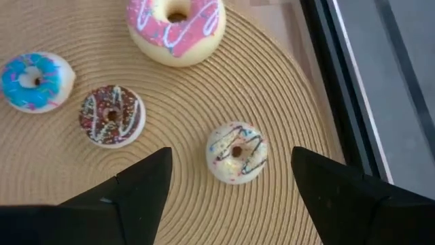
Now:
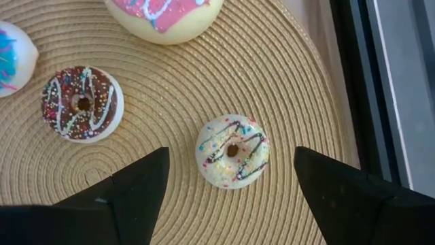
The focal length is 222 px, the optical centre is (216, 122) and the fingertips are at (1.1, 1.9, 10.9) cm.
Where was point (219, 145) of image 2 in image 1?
[226, 145]
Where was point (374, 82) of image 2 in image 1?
[350, 92]
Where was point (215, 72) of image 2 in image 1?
[219, 88]
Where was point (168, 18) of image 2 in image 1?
[182, 46]
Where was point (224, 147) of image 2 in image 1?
[230, 147]
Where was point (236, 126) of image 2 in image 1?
[239, 129]
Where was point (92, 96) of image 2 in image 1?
[120, 109]
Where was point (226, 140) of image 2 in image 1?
[232, 141]
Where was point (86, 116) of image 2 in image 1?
[116, 125]
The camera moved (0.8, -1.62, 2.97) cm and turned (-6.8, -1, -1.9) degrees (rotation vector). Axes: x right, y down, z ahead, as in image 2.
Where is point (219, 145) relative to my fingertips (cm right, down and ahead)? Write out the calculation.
Same point in image 1: (226, 145)
Lens distortion: small
Without the rotation = (226, 145) rotated by (6.8, 1, 1.9) degrees = (229, 119)
Disparity in y = 119 - 145 = -26 px
Pixels from centre = 119 - 122 = -3 px
Depth = (focal length * move down - pixels from centre * move ahead) / disparity = (222 * (-1.62) - (-3) * 2.97) / (-26) = (-359.64 - (-8.91)) / (-26) = -350.73 / (-26) = 13.5 cm
Right of the camera = (x - centre x) * depth / focal length = (219 - 216) * 13.5 / 222 = 0.2 cm
Down from the camera = (y - centre y) * depth / focal length = (145 - 122) * 13.5 / 222 = 1.4 cm
From the fingertips = (right, down, depth) - fingertips = (0.2, 1.4, 13.5) - (1.1, 1.9, 10.9) = (-0.9, -0.5, 2.6) cm
If I closed now, would that point be between the fingertips? no
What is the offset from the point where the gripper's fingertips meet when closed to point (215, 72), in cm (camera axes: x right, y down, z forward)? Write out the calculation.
Same point in image 1: (219, 88)
Lens distortion: small
Without the rotation = (219, 88) rotated by (6.8, 1, 1.9) degrees = (225, 61)
Disparity in y = 61 - 72 = -11 px
Pixels from centre = 61 - 122 = -61 px
Depth = (focal length * move down - pixels from centre * move ahead) / disparity = (222 * (-1.62) - (-61) * 2.97) / (-11) = (-359.64 - (-181.17)) / (-11) = -178.47 / (-11) = 16.2 cm
Right of the camera = (x - centre x) * depth / focal length = (215 - 216) * 16.2 / 222 = -0.1 cm
Down from the camera = (y - centre y) * depth / focal length = (72 - 122) * 16.2 / 222 = -3.6 cm
From the fingertips = (right, down, depth) - fingertips = (-0.1, -3.6, 16.2) - (1.1, 1.9, 10.9) = (-1.2, -5.5, 5.3) cm
If I closed now, would that point be between the fingertips? no
